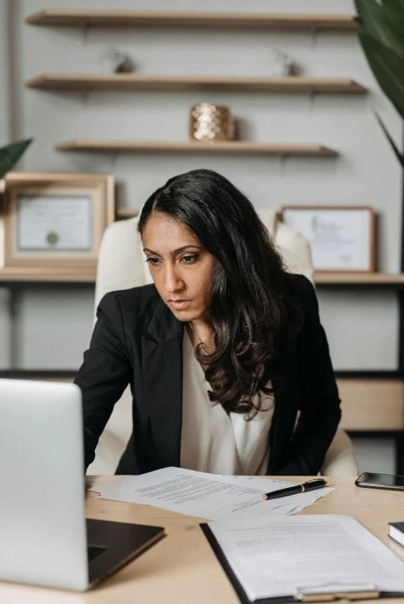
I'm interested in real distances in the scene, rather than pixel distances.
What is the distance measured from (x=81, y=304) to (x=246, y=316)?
1.46m

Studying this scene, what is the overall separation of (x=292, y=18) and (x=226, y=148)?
1.74 feet

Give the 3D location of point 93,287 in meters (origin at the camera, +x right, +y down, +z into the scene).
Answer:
(-0.42, -0.05, 2.71)

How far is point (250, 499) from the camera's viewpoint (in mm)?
1026

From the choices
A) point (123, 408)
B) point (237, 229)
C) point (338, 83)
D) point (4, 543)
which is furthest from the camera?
point (338, 83)

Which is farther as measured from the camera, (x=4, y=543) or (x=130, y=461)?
(x=130, y=461)

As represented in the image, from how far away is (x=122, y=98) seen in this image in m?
2.75

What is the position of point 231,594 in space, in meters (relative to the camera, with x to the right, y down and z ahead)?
(0.03, 0.30, 0.71)

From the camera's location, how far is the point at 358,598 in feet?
2.28

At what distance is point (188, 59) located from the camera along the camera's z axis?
2743 mm

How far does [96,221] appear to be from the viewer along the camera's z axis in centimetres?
270

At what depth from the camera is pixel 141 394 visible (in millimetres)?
1452

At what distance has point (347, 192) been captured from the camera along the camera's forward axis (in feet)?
9.11

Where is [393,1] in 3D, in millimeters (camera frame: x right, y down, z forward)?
(598, -938, 2186)

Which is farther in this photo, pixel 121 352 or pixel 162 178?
pixel 162 178

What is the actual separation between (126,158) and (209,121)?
0.38 metres

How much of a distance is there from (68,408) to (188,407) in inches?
33.1

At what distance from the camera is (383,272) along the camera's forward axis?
278 cm

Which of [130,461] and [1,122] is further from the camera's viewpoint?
[1,122]

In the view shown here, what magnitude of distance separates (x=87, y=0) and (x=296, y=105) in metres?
0.90

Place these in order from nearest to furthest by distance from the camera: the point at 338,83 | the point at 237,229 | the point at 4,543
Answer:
the point at 4,543 < the point at 237,229 < the point at 338,83

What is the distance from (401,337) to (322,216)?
0.57 metres

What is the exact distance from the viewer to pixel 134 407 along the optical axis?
148 centimetres
